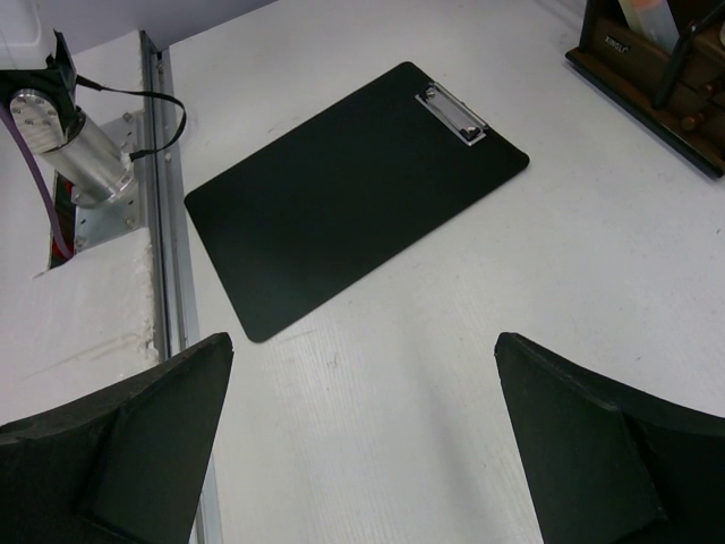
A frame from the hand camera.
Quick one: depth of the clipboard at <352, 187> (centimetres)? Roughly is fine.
45 centimetres.

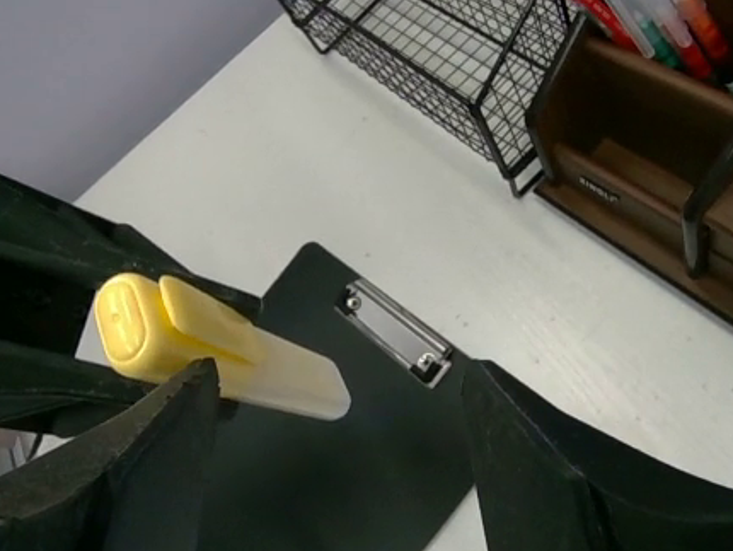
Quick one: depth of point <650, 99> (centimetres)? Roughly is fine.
35 centimetres.

